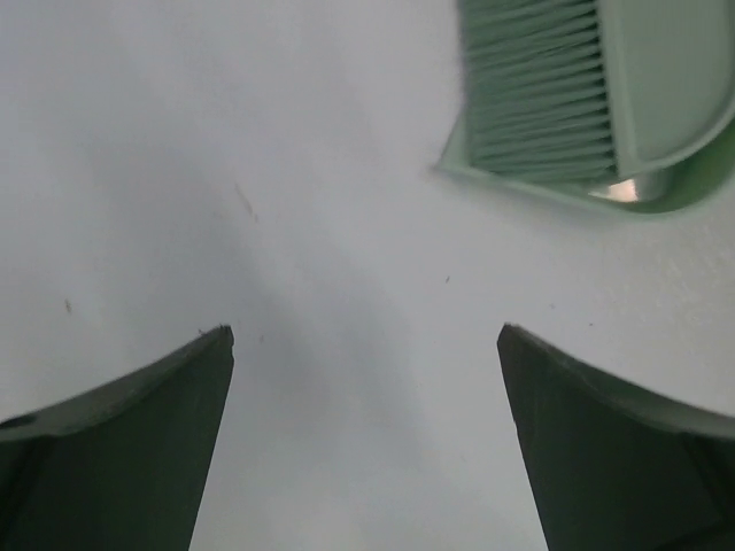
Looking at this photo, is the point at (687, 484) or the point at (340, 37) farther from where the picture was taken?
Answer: point at (340, 37)
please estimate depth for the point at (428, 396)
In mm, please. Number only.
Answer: 250
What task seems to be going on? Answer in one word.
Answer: Sweeping
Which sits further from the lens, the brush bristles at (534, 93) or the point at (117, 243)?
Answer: point at (117, 243)
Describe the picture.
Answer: A green brush rests in a matching green dustpan on a white surface dotted with small specks, with two dark gripper fingers in the foreground.
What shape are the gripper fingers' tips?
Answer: The gripper fingers taper to pointed, wedge-like tips.
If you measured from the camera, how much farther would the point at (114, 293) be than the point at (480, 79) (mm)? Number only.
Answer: 45
